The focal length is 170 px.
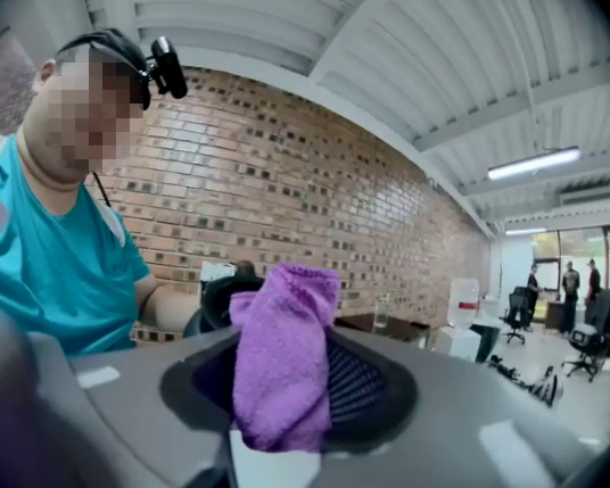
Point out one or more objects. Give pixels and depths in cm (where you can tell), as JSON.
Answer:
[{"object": "cloth", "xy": [281, 353], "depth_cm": 8.2}, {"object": "kettle", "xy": [221, 294]}]

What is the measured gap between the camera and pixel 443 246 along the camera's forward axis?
176.2cm

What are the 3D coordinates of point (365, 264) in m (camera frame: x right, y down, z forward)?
(0.406, 0.136, 1.114)

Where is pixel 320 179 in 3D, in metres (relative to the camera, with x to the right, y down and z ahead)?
(0.095, -0.386, 0.984)

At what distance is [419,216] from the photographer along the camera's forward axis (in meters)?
1.497

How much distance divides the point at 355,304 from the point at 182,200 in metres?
1.129

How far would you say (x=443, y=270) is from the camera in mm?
1740

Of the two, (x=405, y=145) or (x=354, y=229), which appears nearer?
(x=354, y=229)

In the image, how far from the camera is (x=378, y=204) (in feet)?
3.975

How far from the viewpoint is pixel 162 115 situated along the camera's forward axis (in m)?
0.581

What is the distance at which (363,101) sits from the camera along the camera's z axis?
1.356 meters

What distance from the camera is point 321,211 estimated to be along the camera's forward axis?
3.189ft

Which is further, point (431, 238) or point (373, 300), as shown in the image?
point (431, 238)

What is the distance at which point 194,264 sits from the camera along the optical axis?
656 mm

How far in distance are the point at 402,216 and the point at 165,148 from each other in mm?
1675

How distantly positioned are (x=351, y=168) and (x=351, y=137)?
28.3cm

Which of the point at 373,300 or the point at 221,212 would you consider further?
the point at 373,300

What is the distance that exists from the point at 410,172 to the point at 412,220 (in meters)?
0.493
